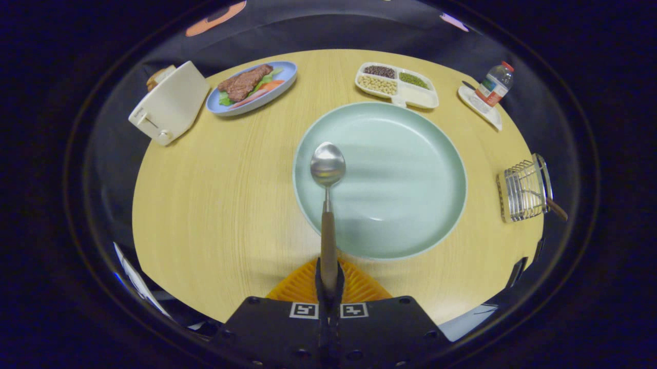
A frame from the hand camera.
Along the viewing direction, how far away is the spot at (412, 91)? 8.9 inches
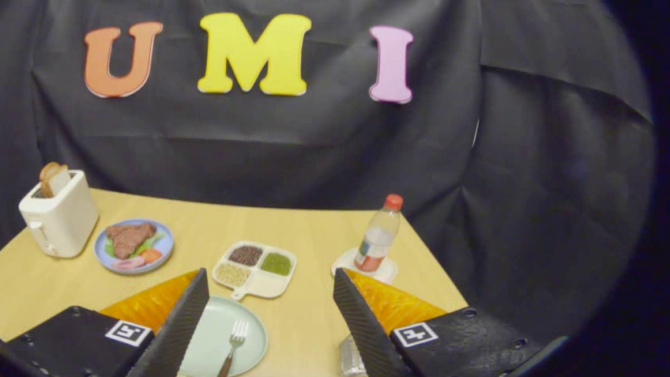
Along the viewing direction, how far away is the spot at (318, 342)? 14.1 inches
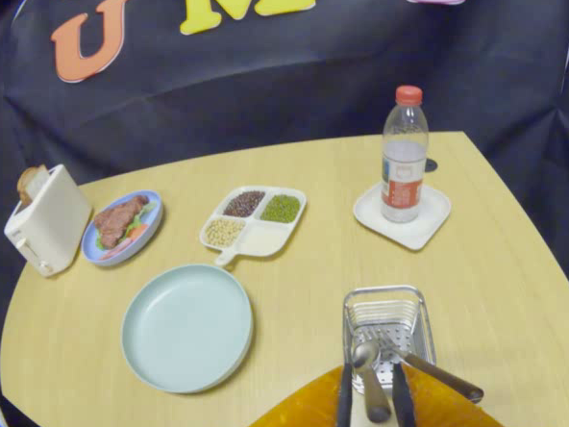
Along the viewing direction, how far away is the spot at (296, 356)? 12.7 inches
